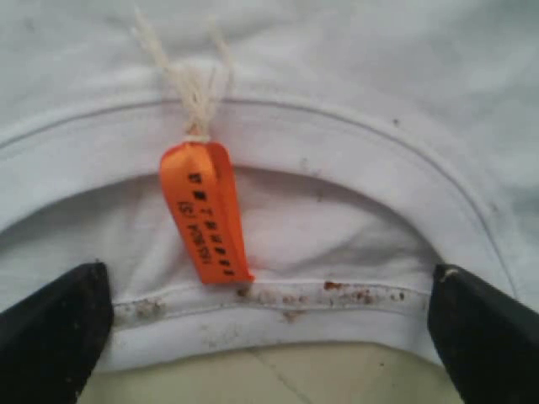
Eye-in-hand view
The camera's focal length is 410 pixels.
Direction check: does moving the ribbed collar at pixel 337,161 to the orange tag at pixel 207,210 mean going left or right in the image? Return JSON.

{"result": "left"}

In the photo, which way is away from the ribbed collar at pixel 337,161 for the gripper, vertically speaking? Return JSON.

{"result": "down"}

